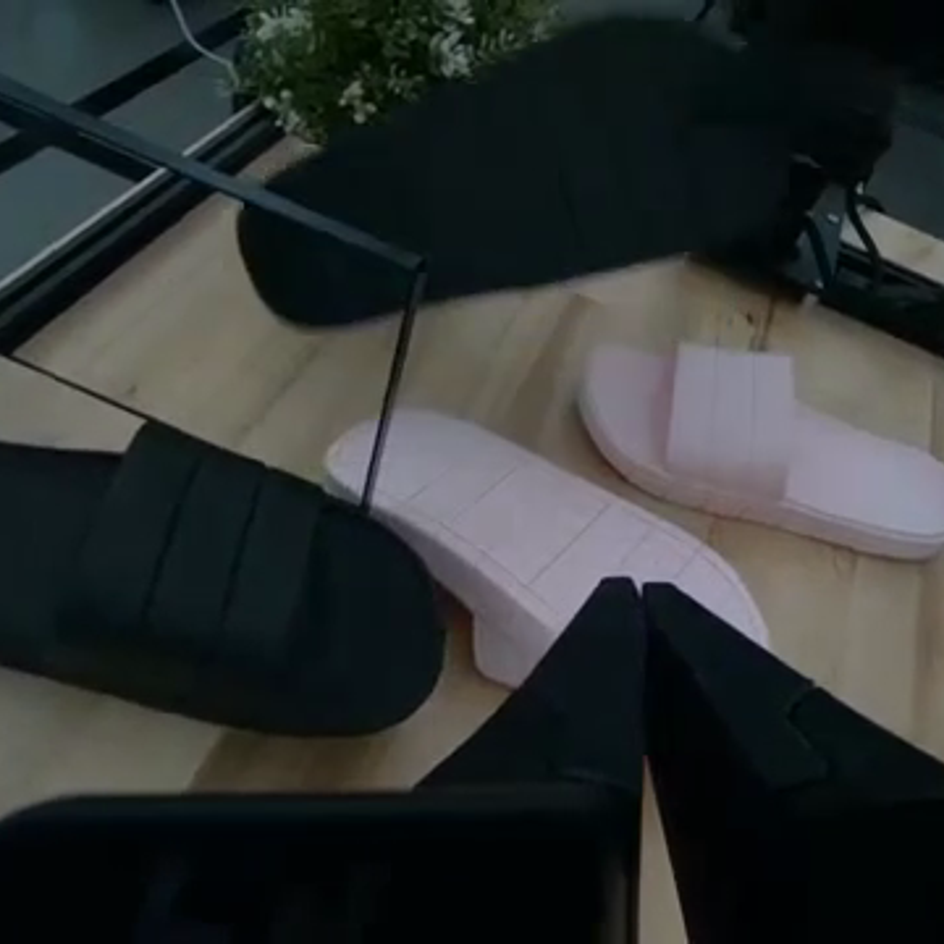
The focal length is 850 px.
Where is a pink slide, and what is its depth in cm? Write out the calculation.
Location: (706, 433)
Endpoints: (754, 520), (791, 375)
Size in pixels = √((791 − 754)² + (520 − 375)²) = 150 px
Physical size ≈ 9.0 cm
Depth = focal length × physical size / size in pixels = 850 × 9.0 / 150 = 51.0 cm
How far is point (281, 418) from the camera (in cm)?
47.1
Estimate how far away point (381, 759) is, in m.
0.370
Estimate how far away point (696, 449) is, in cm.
48.6
